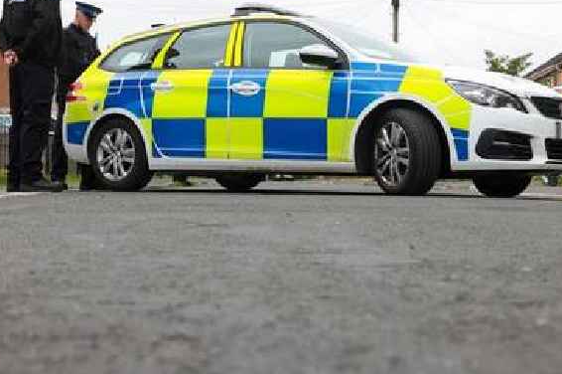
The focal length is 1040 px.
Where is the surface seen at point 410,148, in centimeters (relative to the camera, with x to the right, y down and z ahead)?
(94, -28, 756)

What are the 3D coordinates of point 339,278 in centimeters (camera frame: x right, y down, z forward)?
(17, 27, 306)

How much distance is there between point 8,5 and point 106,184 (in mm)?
1749

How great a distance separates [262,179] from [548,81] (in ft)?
111

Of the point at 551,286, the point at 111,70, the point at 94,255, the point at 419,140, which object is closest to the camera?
the point at 551,286

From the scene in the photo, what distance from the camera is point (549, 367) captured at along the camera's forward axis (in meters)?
1.88

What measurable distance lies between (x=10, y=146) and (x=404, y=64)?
3244 millimetres

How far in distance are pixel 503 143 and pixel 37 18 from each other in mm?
3703

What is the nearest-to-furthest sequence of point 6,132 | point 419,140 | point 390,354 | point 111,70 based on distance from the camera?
point 390,354 < point 419,140 < point 111,70 < point 6,132

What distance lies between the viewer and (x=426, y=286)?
2867 mm

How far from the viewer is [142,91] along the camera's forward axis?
8888mm

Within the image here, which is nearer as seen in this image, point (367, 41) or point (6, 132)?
point (367, 41)

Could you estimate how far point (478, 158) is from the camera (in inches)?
297

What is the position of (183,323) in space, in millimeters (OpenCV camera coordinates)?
(-217, 304, 2323)

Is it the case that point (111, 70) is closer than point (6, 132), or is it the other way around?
point (111, 70)

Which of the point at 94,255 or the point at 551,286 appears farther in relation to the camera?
the point at 94,255

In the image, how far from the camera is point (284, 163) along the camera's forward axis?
8.24 m

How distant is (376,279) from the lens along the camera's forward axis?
9.98ft

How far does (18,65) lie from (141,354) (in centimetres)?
664

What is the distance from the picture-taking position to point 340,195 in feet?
27.2

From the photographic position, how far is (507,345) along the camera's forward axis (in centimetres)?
207

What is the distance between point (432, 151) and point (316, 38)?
56.3 inches

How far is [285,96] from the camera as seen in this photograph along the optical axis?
8.16 m
